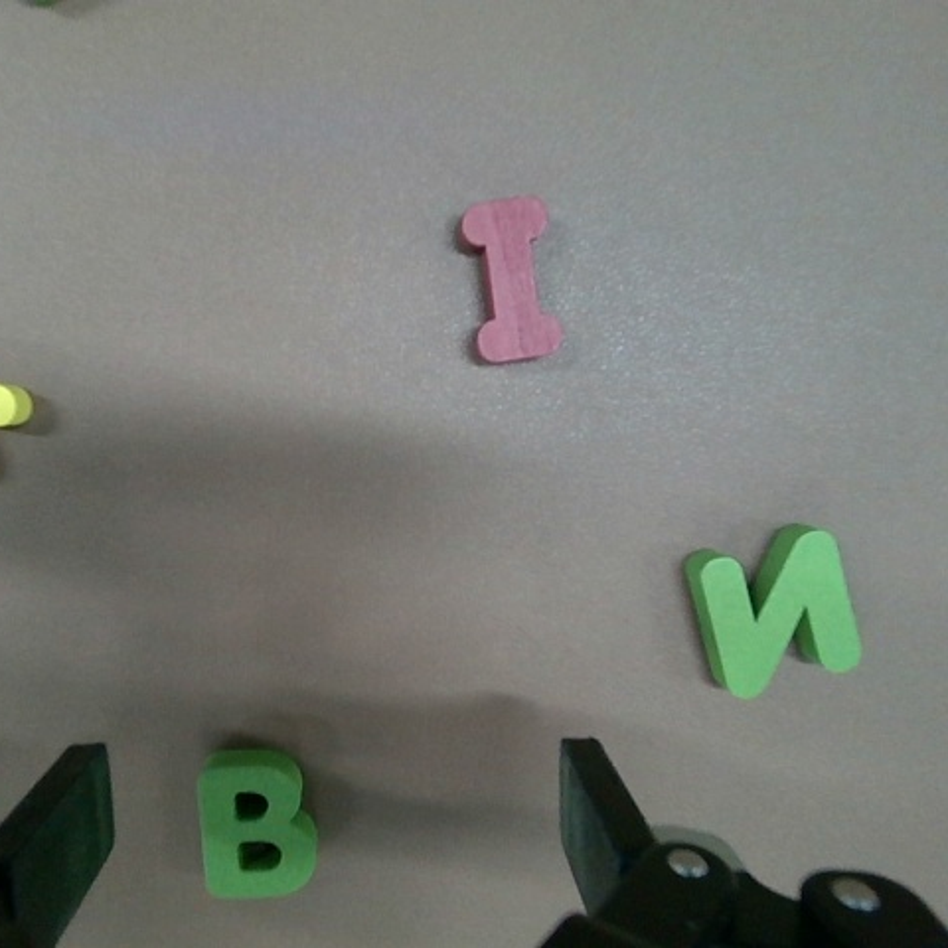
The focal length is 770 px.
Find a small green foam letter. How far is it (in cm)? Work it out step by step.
Position in the image: (798, 601)
Edges: (702, 630), (846, 590)
Size in pixels = √((846 − 702)² + (630 − 590)²) = 149 px
Real size ≈ 3.1 cm
Distance = focal length × real size ÷ size in pixels = 770 × 3.1 ÷ 149 = 16.0 cm
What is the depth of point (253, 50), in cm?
15.6
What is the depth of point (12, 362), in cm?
16.2
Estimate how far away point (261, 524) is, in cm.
16.5
